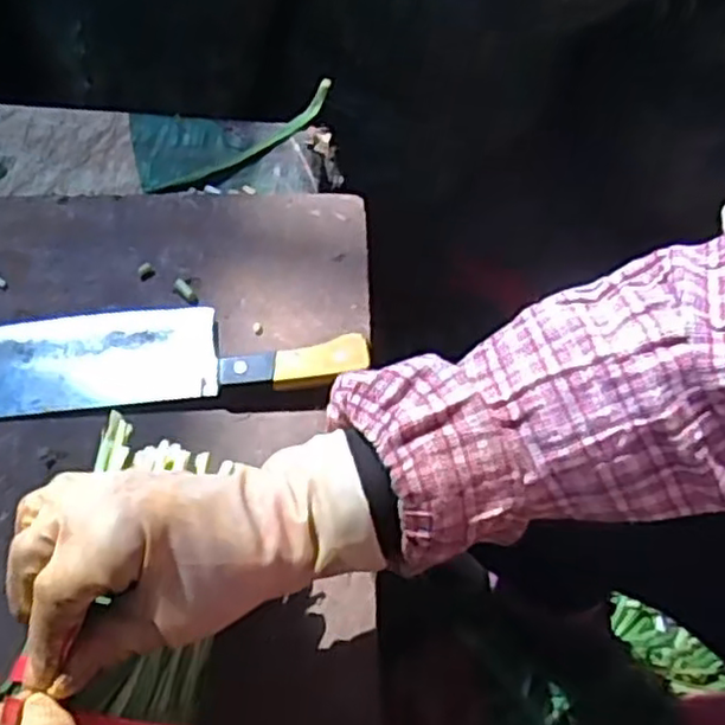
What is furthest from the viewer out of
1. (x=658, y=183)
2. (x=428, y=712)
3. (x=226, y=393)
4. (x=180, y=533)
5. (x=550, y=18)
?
(x=658, y=183)

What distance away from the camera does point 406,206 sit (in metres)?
0.974

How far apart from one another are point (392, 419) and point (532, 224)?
0.696m

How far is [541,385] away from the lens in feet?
1.154

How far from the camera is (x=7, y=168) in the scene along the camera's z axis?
60.6 cm

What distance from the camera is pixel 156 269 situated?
0.557 metres

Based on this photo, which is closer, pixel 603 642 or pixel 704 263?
pixel 704 263

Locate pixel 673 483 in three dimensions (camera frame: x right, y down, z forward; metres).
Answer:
(0.135, 0.053, 0.359)

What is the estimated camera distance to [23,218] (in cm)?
57.5

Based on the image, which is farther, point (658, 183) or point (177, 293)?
point (658, 183)

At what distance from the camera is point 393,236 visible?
3.212ft

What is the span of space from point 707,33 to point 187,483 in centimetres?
71.7

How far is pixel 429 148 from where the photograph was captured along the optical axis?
0.914 meters

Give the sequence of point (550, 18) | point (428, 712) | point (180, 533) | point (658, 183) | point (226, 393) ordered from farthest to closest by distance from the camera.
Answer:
point (658, 183)
point (550, 18)
point (428, 712)
point (226, 393)
point (180, 533)

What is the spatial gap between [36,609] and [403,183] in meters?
0.728

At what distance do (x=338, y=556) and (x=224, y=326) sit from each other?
22.1cm

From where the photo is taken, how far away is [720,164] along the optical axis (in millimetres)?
921

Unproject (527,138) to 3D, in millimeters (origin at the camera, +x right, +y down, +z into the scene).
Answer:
(185, -253, 906)

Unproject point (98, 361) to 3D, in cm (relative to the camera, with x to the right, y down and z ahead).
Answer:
(-17.3, 0.0, 51.9)

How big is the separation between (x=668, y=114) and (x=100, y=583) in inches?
31.34

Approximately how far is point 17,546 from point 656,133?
0.805m

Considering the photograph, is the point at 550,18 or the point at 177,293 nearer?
the point at 177,293

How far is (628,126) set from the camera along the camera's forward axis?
89.2cm
